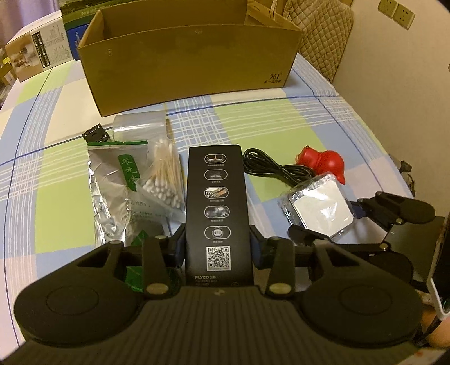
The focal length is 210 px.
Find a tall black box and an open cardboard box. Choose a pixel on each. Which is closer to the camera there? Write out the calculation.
Tall black box: at (215, 202), depth: about 14.2 cm
Open cardboard box: at (191, 62), depth: about 26.2 cm
Depths: 14.2 < 26.2
Closer to the camera: tall black box
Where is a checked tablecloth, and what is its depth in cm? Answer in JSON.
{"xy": [281, 118], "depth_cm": 32.8}
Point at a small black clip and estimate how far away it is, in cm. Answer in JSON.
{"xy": [96, 135], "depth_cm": 25.0}
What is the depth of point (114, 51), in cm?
20.2
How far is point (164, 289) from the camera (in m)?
0.060
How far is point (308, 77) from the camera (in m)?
0.412
